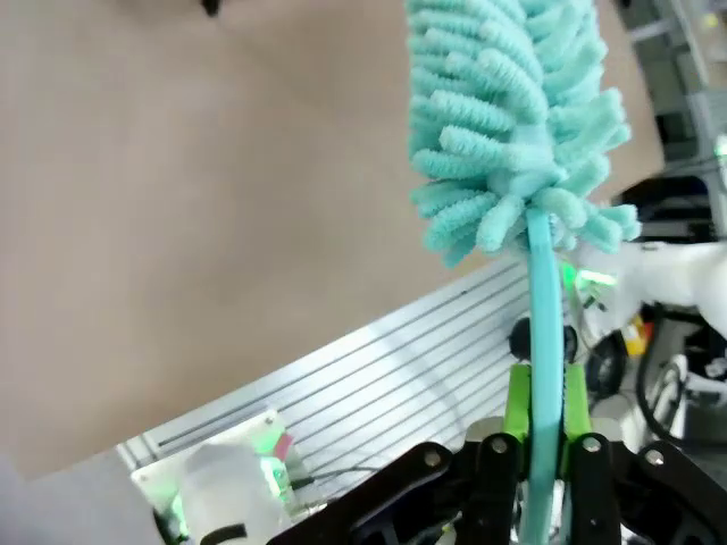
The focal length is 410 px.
Find which of point x=39, y=252 and point x=537, y=266 lies farther from the camera.
Answer: point x=39, y=252
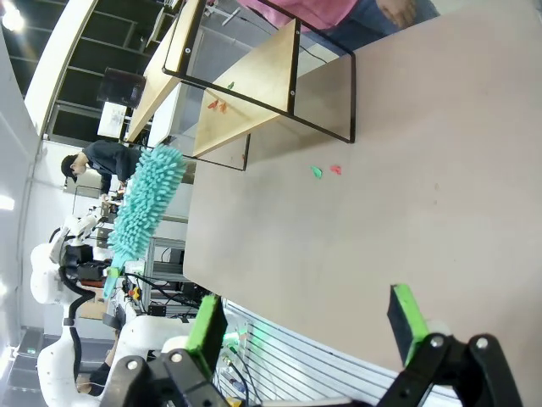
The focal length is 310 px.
Find which of point x=511, y=89 and point x=51, y=331 lies farther from the camera.
Answer: point x=51, y=331
